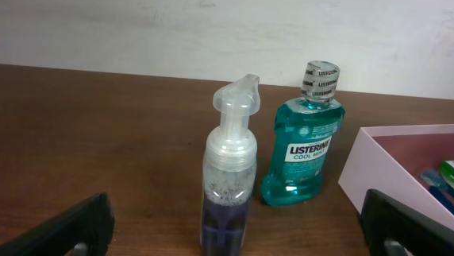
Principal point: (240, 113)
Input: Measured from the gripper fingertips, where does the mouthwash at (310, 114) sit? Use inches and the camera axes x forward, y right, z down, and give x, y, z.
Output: (6.1, 2.7, -1.3)
